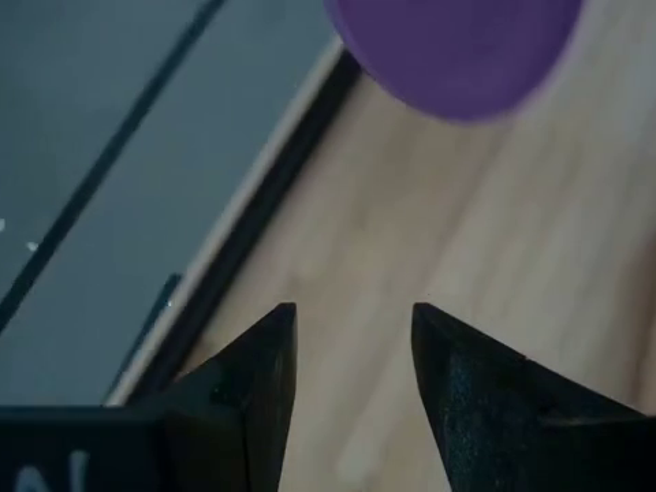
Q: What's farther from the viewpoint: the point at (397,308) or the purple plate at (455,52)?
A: The point at (397,308)
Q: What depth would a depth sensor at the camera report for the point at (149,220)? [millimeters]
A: 1386 millimetres
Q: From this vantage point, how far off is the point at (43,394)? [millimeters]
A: 1273 millimetres
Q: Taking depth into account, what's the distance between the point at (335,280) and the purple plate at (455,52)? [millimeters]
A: 174 millimetres
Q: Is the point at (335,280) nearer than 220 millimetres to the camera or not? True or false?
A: False
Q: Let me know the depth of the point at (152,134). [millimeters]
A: 1493 millimetres
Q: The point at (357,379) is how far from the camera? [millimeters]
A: 310 millimetres
